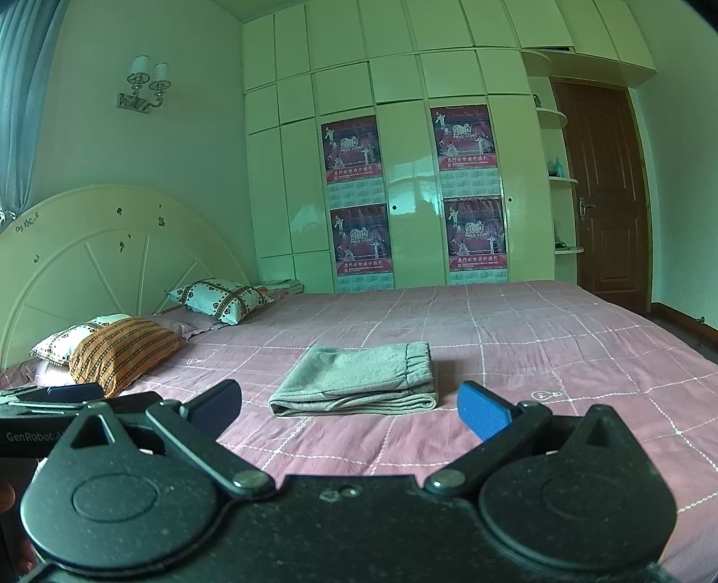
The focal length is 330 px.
in the picture how much farther away the brown door @ (601, 193) is than the pale arched headboard @ (103, 251)
In meters, please. Round it. -> 1.0 m farther.
in the picture how much farther away the glossy wardrobe @ (413, 180) is than point (528, 355)
In meters, please. Round it. -> 1.4 m farther.
Does the pink checked bedspread @ (561, 341) or point (418, 77) sit farther from the camera? -> Point (418, 77) is further.
How far does the camera sit from point (587, 268) in meters? Round it. -> 2.3 m from the camera.
